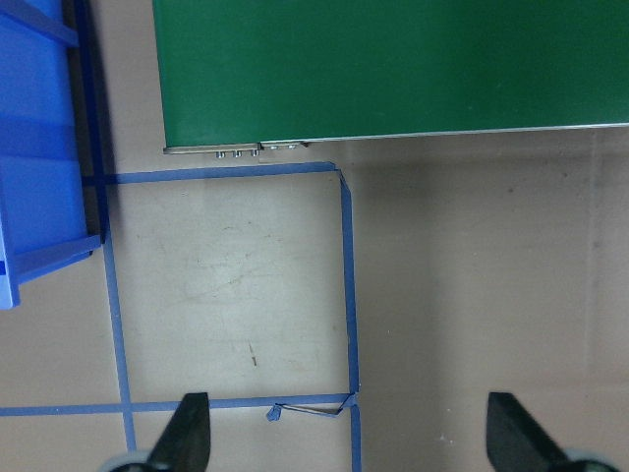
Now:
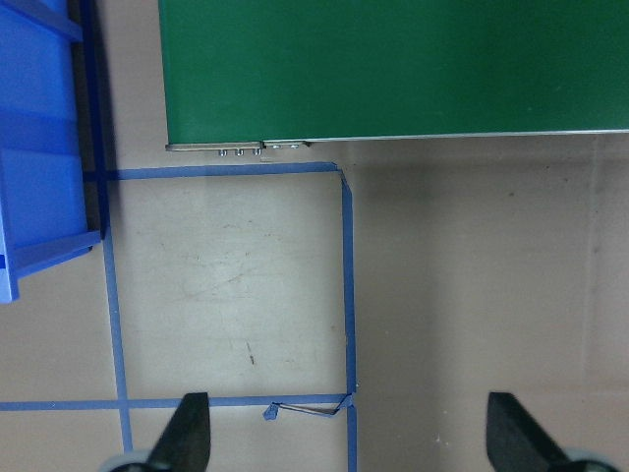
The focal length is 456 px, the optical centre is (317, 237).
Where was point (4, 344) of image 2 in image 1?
[7, 350]
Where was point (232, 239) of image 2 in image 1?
[232, 241]
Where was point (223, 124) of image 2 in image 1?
[220, 126]
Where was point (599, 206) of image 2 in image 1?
[598, 201]
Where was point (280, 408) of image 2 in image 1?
[283, 409]
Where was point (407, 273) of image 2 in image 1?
[407, 272]
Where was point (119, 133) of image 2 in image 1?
[117, 137]
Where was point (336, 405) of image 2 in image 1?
[339, 405]
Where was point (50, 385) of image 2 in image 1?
[53, 390]
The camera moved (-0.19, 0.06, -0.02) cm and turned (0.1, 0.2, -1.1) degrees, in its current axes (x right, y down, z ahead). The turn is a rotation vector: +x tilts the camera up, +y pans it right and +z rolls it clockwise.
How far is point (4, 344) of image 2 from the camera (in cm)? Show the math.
Match in image 1: (7, 350)
Lens distortion: small
Corrected for the turn = (7, 350) rotated by (-0.1, -0.2, 1.1) degrees = (2, 345)
Parallax in x = 2 − 4 = -2 px, too small to triangulate
Depth ≈ 47.2 cm
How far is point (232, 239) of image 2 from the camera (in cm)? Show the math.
Match in image 1: (232, 241)
Lens distortion: small
Corrected for the turn = (232, 241) rotated by (-0.1, -0.2, 1.1) degrees = (230, 240)
Parallax in x = 230 − 232 = -2 px, too small to triangulate
Depth ≈ 45.4 cm
